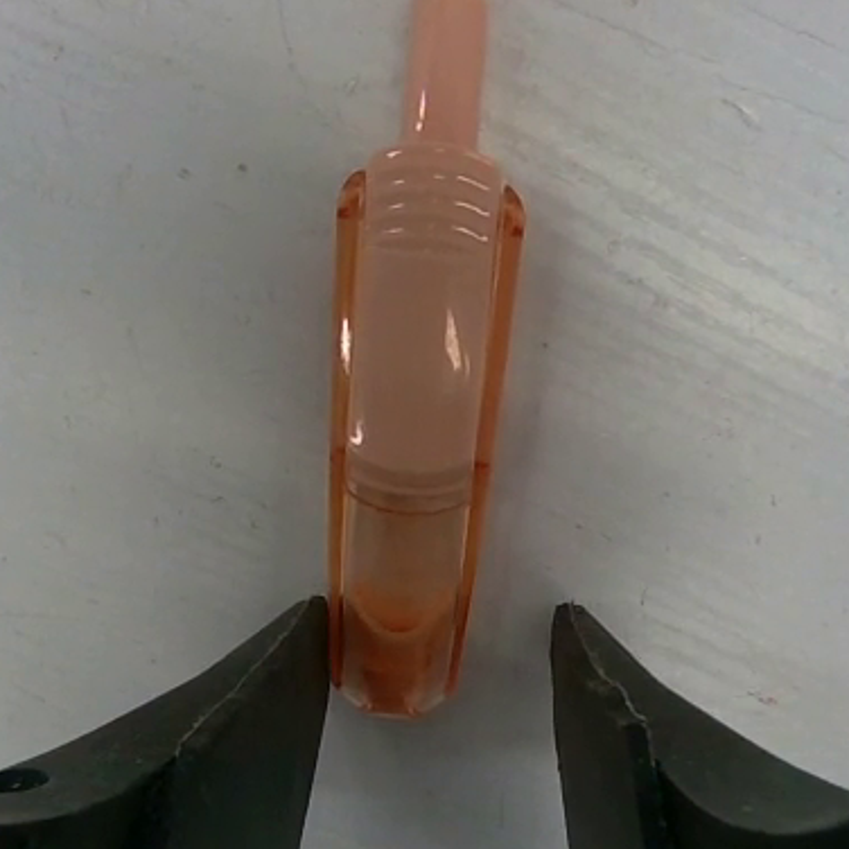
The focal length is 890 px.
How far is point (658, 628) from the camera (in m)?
0.151
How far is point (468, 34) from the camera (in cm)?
12.0
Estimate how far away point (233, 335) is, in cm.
13.7
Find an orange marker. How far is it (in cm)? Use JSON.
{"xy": [427, 220], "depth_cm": 12.2}
